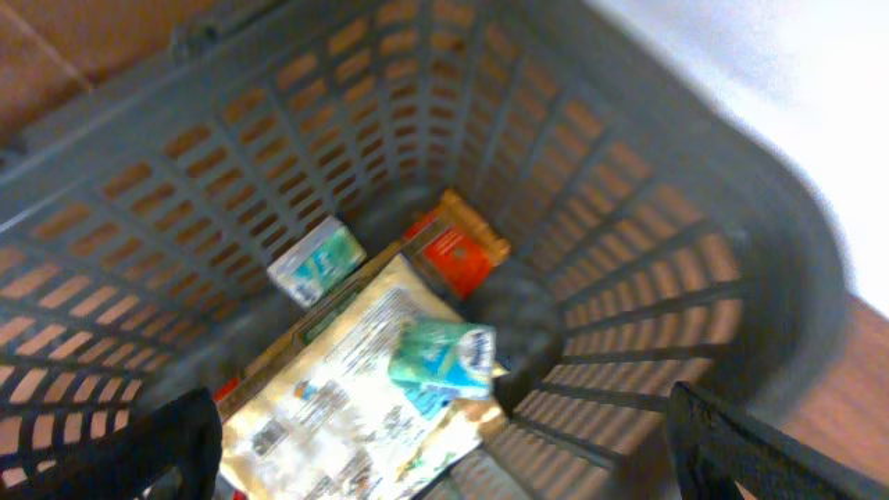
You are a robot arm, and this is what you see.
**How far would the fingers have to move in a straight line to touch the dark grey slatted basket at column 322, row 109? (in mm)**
253

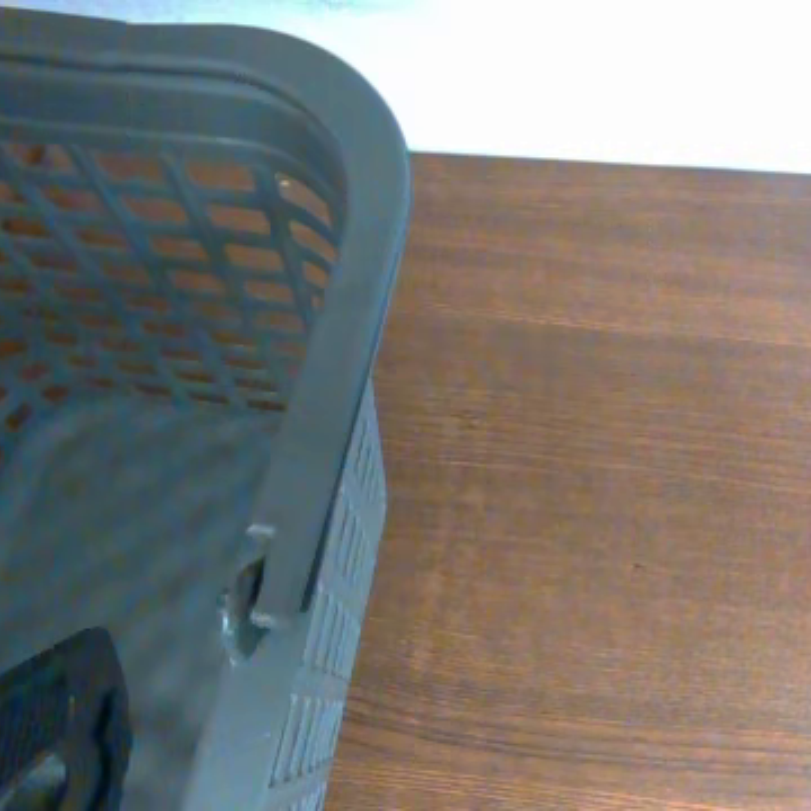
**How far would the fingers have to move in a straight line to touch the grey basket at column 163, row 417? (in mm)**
431

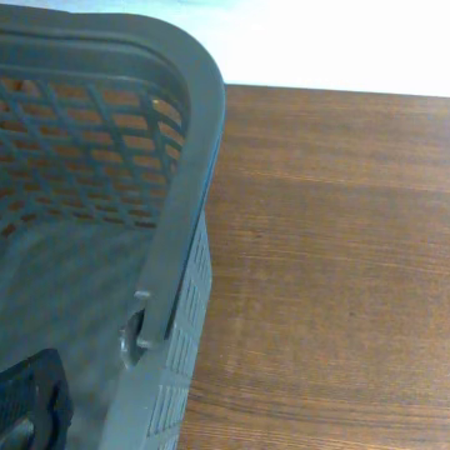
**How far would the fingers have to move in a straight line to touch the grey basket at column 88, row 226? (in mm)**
433

